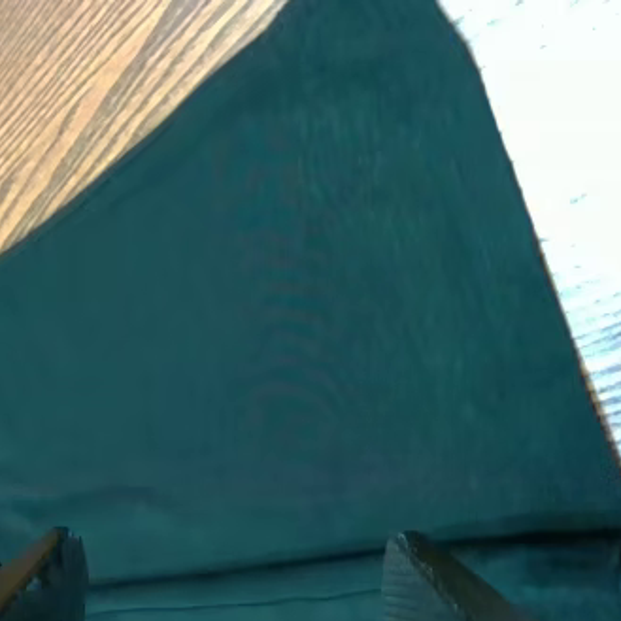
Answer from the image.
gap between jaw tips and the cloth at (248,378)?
Approx. 18.7 centimetres
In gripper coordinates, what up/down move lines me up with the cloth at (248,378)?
6.2 centimetres down
